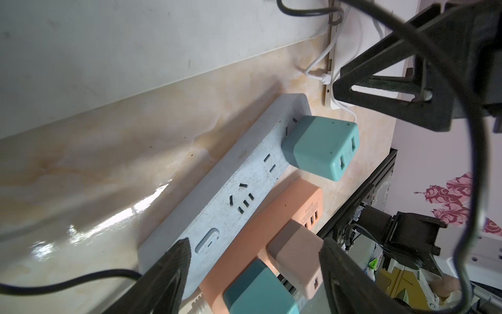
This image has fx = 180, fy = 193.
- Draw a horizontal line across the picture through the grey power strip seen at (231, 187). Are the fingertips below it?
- yes
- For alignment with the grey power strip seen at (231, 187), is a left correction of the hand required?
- yes
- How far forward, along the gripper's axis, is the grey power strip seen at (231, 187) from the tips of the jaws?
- 3.8 centimeters
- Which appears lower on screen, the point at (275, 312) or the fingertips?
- the point at (275, 312)
